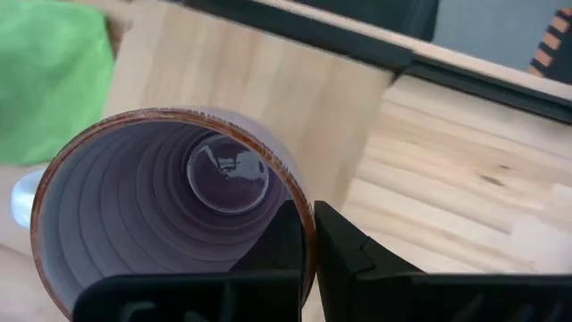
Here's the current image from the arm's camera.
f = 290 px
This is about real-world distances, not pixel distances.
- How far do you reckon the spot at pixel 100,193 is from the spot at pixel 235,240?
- 6.4 centimeters
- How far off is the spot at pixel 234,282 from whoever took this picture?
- 3.5 centimeters
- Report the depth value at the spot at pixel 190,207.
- 15.3 centimeters
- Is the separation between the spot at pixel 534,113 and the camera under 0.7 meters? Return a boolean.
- true
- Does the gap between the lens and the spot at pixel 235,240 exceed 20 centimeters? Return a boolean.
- false
